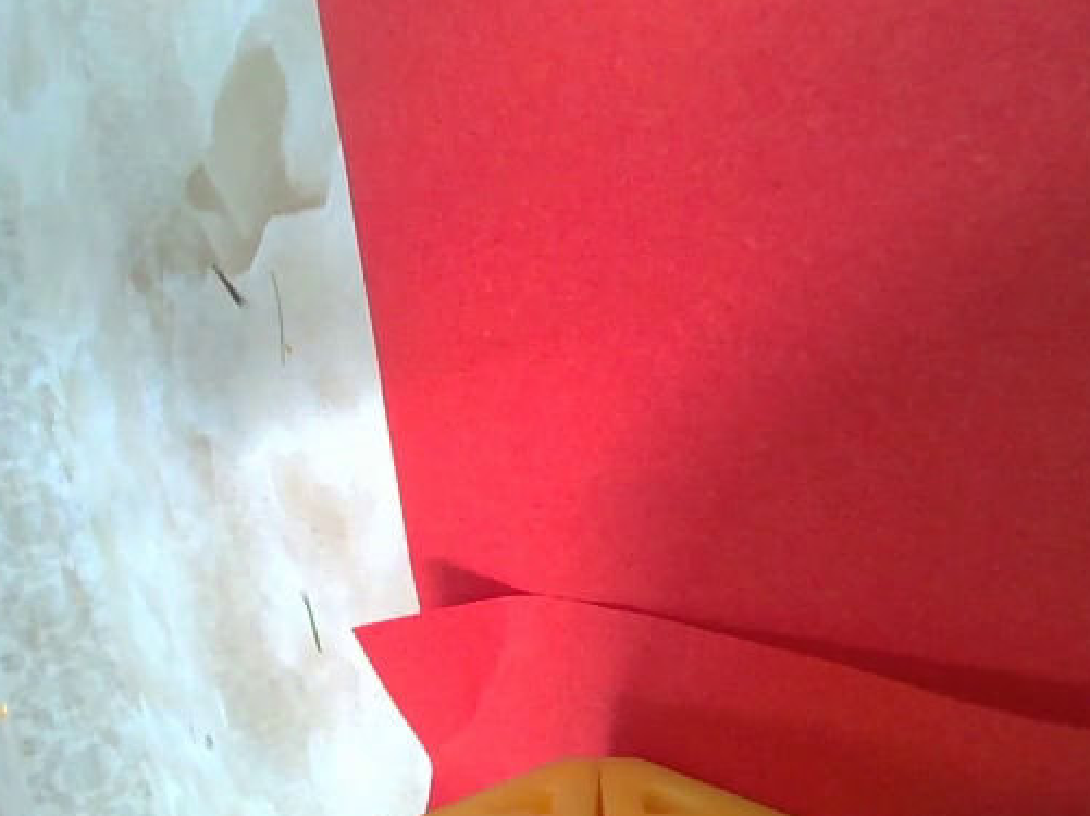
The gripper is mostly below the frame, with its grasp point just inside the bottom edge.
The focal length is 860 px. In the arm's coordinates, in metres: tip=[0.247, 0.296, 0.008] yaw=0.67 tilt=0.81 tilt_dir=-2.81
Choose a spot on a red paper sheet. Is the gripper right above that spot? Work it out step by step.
Red paper sheet: at (832, 292)
Spot straight below the gripper: (607, 796)
Gap right in the image ≈ 0.025 m
Gap up in the image ≈ 0.054 m
Image right, in the arm's axes = (cos(yaw), sin(yaw)) = (cos(0.67), sin(0.67)) = (0.784, 0.621)
Image up, in the arm's axes = (-sin(yaw), cos(yaw)) = (-0.621, 0.784)
Move = gap right × image right + gap up × image up = 0.025 × (0.784, 0.621) + 0.054 × (-0.621, 0.784) = (-0.014, 0.058) m
New position = tip + move = (0.247, 0.296) + (-0.014, 0.058) = (0.233, 0.354) m
Distance to move = √((-0.014)² + 0.058²) = 0.060 m
Lined up (within 0.02 m)? 0.060 ≥ 0.02, so no
